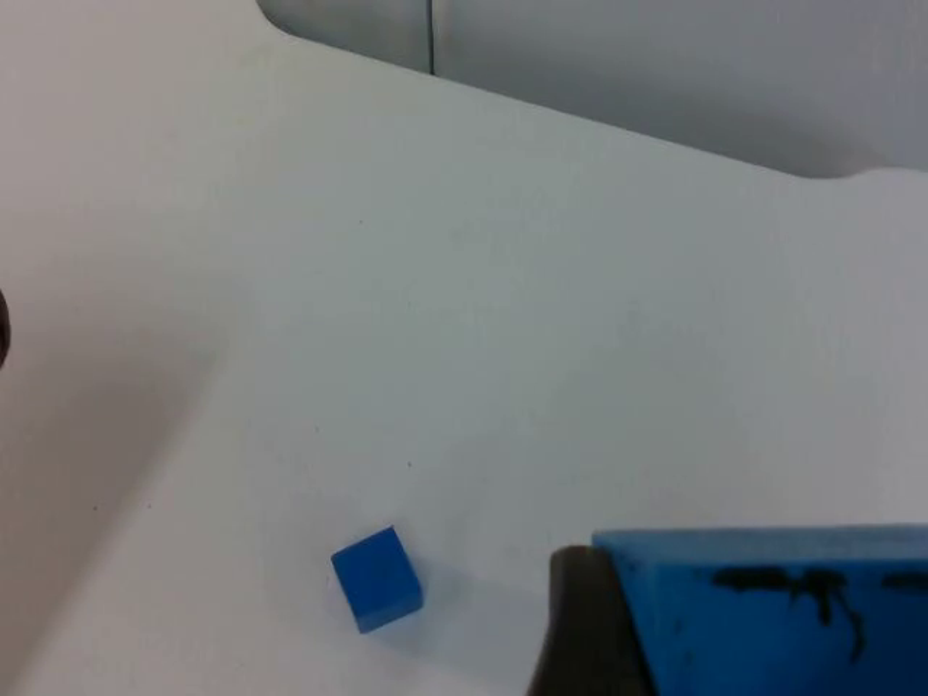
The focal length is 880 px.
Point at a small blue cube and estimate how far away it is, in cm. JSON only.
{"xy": [377, 577], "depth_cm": 36.2}
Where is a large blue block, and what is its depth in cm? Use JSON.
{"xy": [769, 608], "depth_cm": 8.3}
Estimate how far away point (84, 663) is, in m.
0.37
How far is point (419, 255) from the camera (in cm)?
48.0
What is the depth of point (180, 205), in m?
0.50
